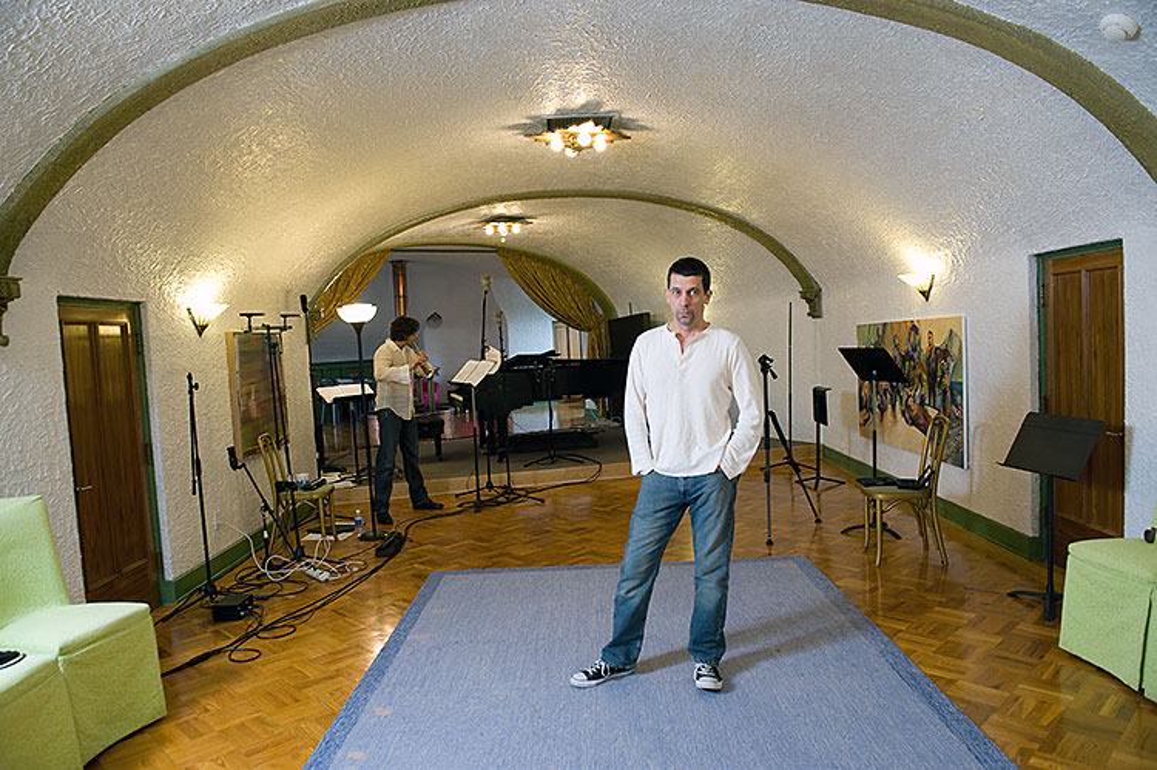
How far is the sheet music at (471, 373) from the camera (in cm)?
649.6
